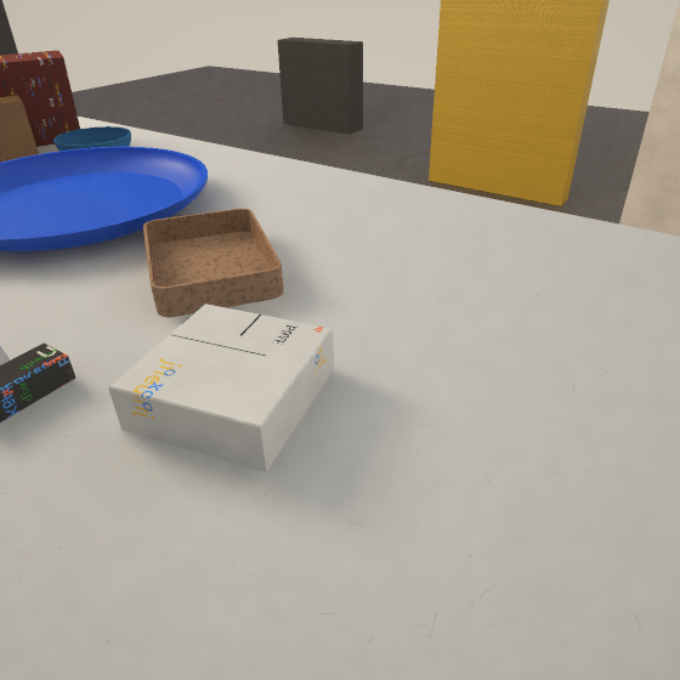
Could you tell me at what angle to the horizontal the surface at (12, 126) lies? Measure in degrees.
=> 90 degrees
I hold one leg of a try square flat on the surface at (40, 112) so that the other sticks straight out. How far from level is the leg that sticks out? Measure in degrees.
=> 12 degrees
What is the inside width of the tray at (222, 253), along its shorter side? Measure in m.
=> 0.085 m
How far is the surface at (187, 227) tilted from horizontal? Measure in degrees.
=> 90 degrees
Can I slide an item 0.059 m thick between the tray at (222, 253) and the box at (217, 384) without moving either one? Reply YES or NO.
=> NO
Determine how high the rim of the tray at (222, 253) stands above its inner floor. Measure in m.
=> 0.020 m
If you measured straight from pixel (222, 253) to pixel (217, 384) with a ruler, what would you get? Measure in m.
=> 0.212 m
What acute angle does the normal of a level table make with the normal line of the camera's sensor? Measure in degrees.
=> 56 degrees
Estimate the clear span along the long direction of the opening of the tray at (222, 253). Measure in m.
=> 0.122 m
